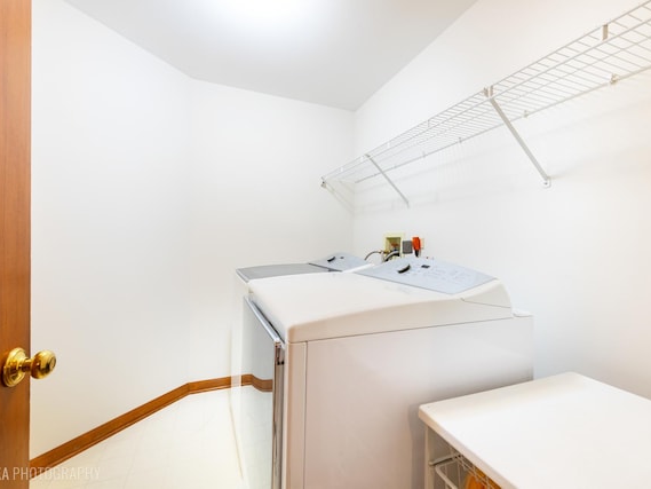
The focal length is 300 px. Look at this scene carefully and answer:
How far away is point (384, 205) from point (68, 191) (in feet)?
6.65

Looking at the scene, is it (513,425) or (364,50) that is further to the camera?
(364,50)

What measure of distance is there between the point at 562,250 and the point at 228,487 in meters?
1.89

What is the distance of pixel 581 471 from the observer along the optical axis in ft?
1.82

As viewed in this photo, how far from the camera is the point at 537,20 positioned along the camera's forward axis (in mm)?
1178

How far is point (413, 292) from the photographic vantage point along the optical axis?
39.1 inches

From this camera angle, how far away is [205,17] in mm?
1669

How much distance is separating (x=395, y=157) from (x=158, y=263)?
6.21 feet

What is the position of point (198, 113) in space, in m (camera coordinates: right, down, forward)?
(-1.02, -1.05, 2.40)

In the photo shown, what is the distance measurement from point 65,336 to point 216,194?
1.34 metres

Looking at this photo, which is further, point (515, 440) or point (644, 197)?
point (644, 197)

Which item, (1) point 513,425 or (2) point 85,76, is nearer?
(1) point 513,425

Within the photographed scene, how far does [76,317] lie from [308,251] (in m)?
1.67

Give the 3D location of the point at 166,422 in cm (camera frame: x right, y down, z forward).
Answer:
(-110, 123, 206)

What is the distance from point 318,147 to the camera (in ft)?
9.06

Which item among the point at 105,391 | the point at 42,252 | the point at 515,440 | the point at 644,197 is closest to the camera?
the point at 515,440

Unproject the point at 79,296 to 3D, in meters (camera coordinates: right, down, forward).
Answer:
(-1.44, 0.30, 1.75)

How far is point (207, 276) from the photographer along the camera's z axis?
245cm

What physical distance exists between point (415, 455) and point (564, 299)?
0.79m

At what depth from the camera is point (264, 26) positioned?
67.8 inches

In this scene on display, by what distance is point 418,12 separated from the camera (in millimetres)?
1563

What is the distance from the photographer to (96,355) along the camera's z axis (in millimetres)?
1845

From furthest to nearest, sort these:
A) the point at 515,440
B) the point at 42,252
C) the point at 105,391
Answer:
the point at 105,391
the point at 42,252
the point at 515,440
